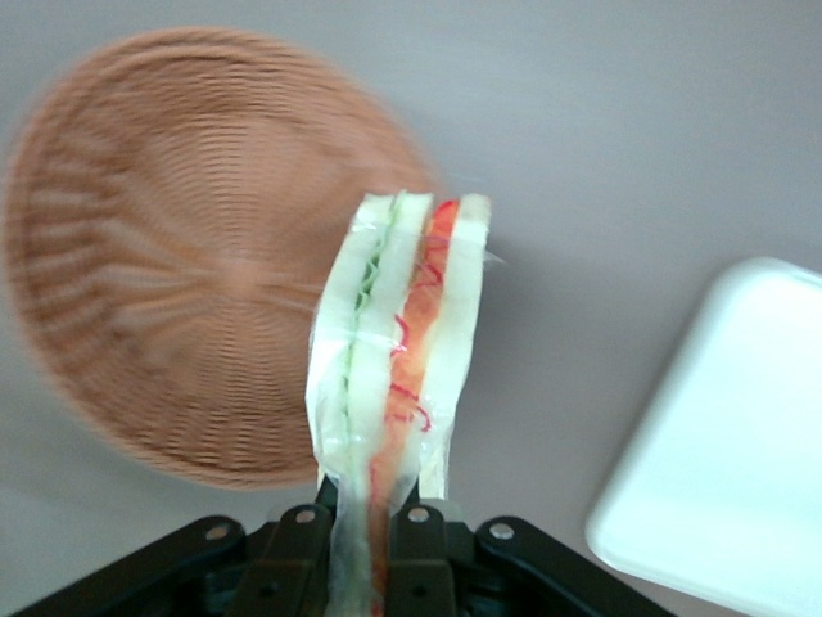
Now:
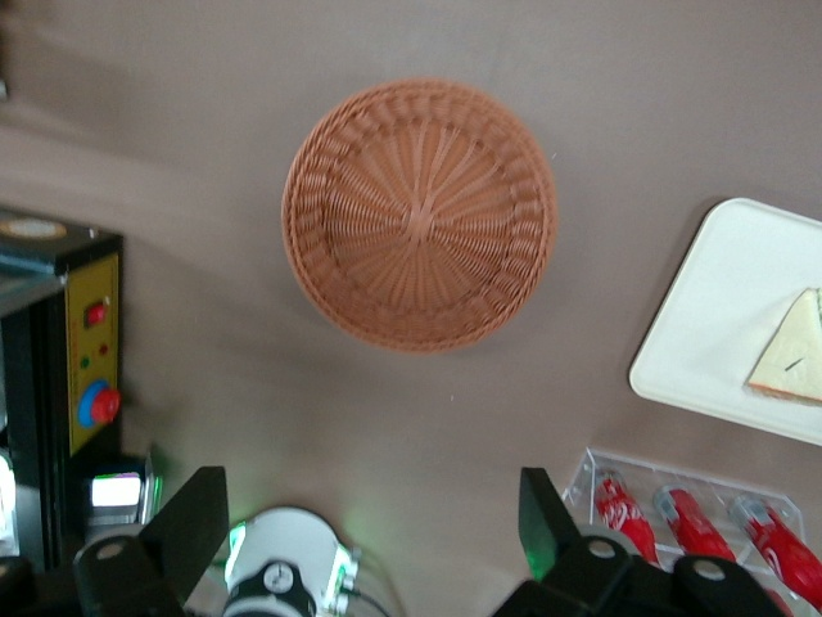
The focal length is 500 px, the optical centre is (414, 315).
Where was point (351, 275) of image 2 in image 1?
[143, 355]
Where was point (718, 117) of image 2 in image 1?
[736, 123]
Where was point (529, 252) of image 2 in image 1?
hidden
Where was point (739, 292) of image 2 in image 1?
[766, 408]
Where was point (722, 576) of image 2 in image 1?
on the gripper
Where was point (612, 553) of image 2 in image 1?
on the gripper
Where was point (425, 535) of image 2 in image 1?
out of view
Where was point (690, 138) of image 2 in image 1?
[688, 156]
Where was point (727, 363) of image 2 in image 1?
[746, 514]
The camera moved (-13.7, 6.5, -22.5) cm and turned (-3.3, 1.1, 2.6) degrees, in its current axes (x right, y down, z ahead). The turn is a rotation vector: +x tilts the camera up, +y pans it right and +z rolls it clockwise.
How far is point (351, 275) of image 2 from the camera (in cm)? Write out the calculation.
In image 1: (143, 355)
Lens distortion: small
With the camera's turn undone = (143, 355) rotated by (3.3, -1.1, -2.6) degrees = (133, 339)
Shift in x = 133 - 351 = -218 px
Pixels from centre = 133 - 414 = -281 px
Depth = (focal length × move right - pixels from centre × move ahead) / shift = (500 × (-13.7) - (-281) × (-22.5)) / (-218) = (-6850 - 6322.5) / (-218) = -13172.5 / (-218) = 60.4 cm
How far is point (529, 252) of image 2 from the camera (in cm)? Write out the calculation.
In image 1: hidden, so can't triangulate
Estimated depth ≈ 55.9 cm
